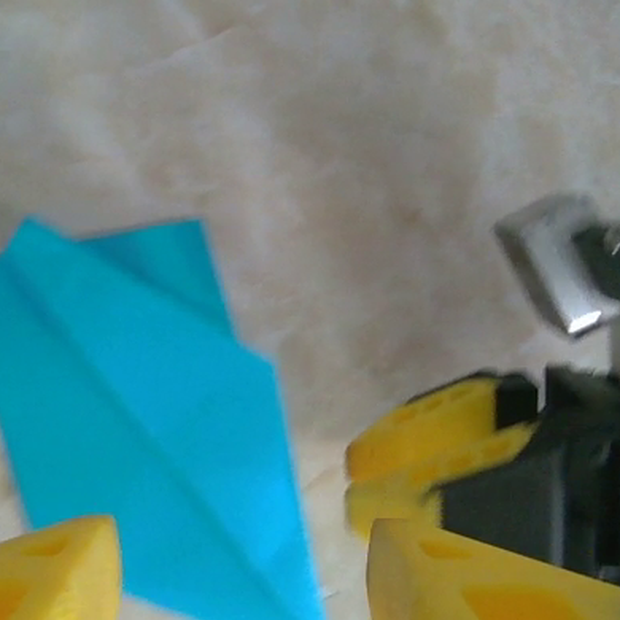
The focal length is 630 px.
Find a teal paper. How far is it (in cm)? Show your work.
Pixel: (139, 417)
Opposite edges: (21, 493), (282, 414)
Size in the image = √((282 − 21)² + (493 − 414)²) = 273 px
Real size ≈ 10.1 cm
Distance from the camera = focal length × real size / size in the image = 630 × 10.1 / 273 = 23.3 cm
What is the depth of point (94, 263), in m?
0.22
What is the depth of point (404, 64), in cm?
35.1
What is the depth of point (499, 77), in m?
0.41
